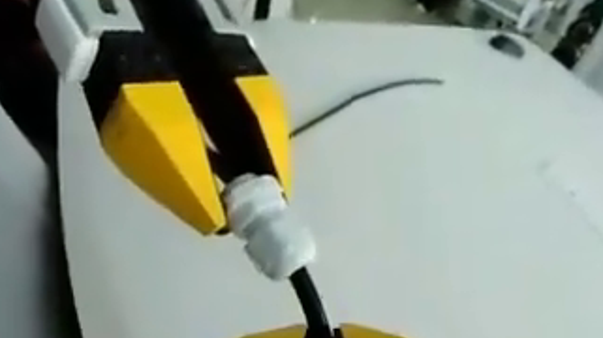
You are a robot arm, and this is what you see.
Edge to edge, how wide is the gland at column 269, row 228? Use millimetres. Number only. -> 18
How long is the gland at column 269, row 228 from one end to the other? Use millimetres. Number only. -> 32
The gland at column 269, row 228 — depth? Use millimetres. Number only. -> 112
